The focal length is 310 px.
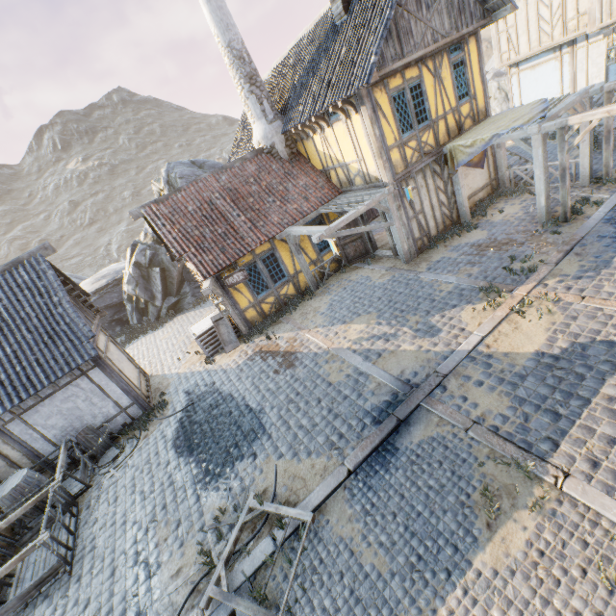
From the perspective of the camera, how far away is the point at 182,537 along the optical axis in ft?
20.7

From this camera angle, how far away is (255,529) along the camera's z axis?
5785mm

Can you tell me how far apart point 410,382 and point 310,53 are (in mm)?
12712

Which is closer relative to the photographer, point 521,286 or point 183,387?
point 521,286

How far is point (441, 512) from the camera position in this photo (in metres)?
4.79

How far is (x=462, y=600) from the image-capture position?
3.93 m

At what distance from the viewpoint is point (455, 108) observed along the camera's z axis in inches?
434

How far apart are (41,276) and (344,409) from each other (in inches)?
384

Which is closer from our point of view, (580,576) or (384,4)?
(580,576)

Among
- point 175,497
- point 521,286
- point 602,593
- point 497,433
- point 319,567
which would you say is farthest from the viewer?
point 521,286

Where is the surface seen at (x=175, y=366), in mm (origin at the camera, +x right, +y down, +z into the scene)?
(-5566, 2449, 12953)

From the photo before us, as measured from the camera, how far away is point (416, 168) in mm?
10758

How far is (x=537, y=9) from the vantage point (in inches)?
543

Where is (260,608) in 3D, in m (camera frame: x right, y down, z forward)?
(-0.71, 4.47, 4.58)

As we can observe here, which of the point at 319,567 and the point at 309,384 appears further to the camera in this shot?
the point at 309,384

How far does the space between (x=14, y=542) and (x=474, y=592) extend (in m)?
10.5

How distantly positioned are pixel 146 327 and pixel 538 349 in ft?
61.7

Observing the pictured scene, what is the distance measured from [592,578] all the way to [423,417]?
2.96m

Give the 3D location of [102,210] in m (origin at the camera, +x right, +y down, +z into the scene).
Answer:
(-40.51, -19.26, 60.72)

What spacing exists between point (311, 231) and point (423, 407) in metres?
6.26

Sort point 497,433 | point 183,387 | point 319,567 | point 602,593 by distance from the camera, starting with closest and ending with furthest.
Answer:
point 602,593 < point 319,567 < point 497,433 < point 183,387

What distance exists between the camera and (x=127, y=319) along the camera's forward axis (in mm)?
20734

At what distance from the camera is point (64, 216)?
62.6 metres
